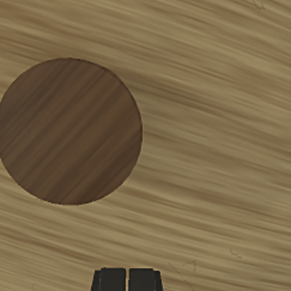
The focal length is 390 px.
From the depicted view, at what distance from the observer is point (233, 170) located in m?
0.148

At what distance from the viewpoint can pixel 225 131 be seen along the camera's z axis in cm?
14.5

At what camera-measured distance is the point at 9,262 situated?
0.149 metres

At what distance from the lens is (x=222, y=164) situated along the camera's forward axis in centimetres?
14.7
